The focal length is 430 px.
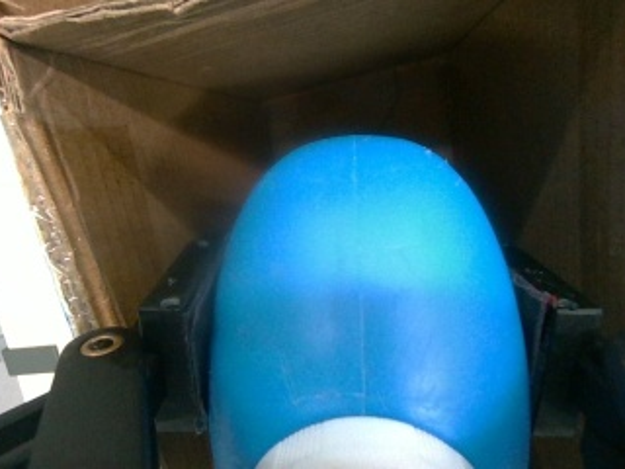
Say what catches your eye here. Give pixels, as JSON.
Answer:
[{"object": "blue bottle", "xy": [362, 315]}]

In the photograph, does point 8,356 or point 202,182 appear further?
point 8,356

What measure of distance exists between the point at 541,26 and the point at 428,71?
105mm

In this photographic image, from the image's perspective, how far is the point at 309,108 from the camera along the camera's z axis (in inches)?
8.23

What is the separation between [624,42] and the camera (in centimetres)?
6.9

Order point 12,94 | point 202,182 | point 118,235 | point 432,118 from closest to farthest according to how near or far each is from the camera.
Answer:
point 12,94
point 118,235
point 202,182
point 432,118

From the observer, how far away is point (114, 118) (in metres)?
0.09

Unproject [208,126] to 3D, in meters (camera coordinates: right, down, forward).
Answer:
(-0.034, -0.036, 0.139)

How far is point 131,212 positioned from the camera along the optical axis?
92 millimetres

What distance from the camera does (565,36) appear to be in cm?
8.7

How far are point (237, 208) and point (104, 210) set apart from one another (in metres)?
0.07

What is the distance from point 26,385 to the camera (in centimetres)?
30.5

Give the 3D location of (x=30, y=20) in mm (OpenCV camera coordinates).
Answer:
(-42, -32, 62)

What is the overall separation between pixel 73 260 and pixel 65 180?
0.56 inches

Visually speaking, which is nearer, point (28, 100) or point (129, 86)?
point (28, 100)

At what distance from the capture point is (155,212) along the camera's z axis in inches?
3.65

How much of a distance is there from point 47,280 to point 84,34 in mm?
265

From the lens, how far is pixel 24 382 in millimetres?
305
